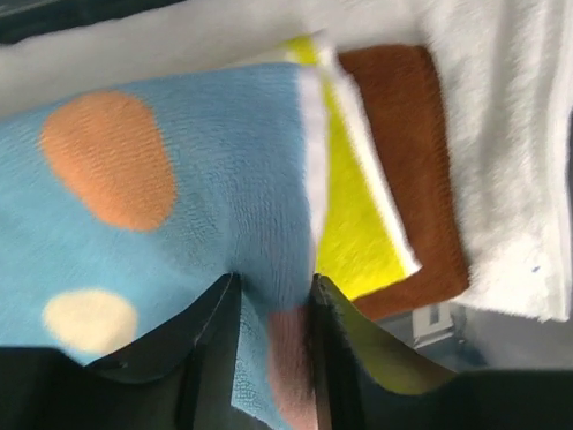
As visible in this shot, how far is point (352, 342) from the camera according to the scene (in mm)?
86

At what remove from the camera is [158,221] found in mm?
157

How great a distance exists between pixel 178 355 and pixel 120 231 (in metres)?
0.095

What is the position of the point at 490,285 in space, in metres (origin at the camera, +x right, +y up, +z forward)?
(0.109, -0.038, 0.241)

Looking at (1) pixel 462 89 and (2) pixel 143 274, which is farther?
(1) pixel 462 89

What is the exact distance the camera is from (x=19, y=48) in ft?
0.591

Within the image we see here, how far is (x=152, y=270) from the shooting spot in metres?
0.168

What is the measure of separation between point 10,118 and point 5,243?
0.154 ft

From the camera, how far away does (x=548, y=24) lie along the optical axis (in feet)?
0.525

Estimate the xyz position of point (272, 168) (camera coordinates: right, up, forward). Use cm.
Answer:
(-0.4, 1.4, 13.9)

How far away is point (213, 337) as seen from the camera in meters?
0.090

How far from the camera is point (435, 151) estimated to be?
0.670 feet

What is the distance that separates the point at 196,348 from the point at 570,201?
0.691ft

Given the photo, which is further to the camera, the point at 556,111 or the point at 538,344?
the point at 538,344

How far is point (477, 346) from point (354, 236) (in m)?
0.264

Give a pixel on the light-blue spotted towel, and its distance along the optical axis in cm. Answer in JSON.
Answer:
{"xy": [141, 229], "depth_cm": 15.9}

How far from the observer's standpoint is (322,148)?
14.5 centimetres

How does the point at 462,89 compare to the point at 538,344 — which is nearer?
the point at 462,89
